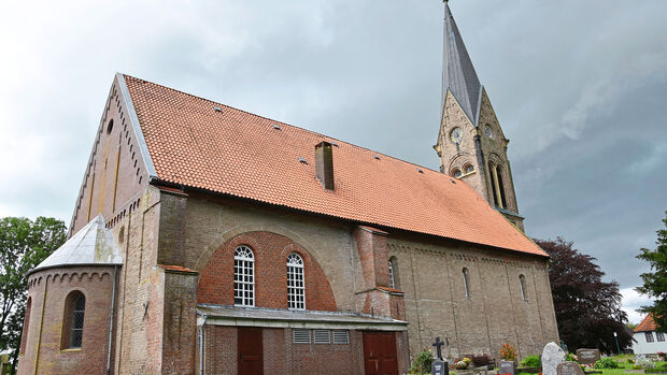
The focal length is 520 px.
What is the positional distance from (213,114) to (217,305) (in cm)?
1006

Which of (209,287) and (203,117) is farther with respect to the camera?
(203,117)

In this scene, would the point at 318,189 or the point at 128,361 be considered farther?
the point at 318,189

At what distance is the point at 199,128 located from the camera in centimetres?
2162

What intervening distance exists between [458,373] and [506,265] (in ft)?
39.2

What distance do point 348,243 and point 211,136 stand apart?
24.0 ft

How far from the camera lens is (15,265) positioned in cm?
3030

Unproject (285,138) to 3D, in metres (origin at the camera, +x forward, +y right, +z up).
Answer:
(25.77, -2.39, 2.47)

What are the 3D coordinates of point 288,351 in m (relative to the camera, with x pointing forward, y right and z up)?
(16.41, -1.42, -5.23)

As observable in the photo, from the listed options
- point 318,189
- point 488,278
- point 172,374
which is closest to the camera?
point 172,374

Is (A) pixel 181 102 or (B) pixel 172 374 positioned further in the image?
(A) pixel 181 102

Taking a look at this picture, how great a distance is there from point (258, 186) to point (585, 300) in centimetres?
2978

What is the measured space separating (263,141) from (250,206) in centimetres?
571

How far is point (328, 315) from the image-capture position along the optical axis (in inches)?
779

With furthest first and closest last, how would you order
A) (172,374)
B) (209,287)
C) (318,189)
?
(318,189) > (209,287) > (172,374)

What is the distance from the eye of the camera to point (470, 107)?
1528 inches

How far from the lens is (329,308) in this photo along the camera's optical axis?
797 inches

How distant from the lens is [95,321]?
17.1 metres

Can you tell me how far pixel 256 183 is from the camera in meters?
20.1

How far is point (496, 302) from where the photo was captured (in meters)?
27.8

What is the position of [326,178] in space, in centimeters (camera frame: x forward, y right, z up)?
(2341, -32, 39)

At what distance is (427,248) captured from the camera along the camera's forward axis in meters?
25.2

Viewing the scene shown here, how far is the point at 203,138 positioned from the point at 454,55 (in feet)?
87.8
